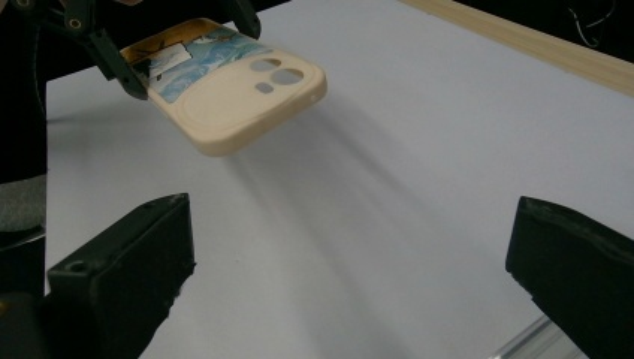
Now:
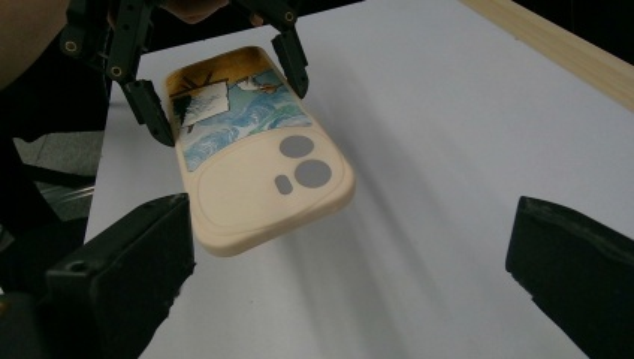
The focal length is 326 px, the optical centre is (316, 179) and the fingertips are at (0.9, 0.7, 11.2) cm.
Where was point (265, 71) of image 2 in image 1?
[215, 29]
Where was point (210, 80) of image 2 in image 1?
[164, 45]
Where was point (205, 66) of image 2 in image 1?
[155, 38]
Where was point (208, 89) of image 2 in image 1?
[165, 50]
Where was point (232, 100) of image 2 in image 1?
[193, 51]
